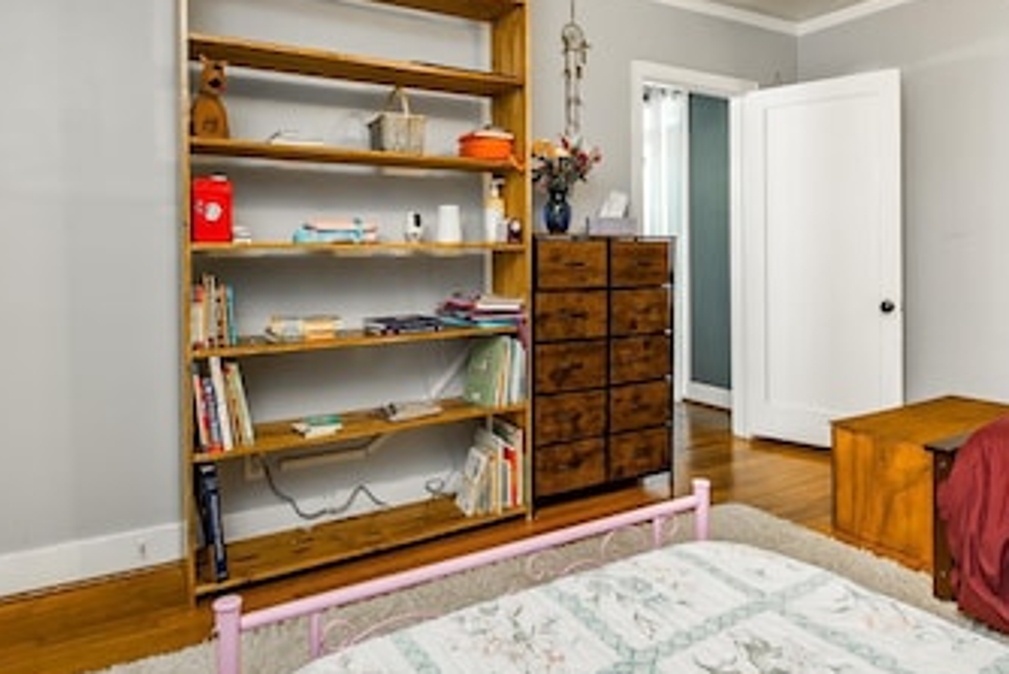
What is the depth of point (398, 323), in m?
2.816
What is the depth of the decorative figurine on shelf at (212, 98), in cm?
246.1
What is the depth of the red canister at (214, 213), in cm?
241.8
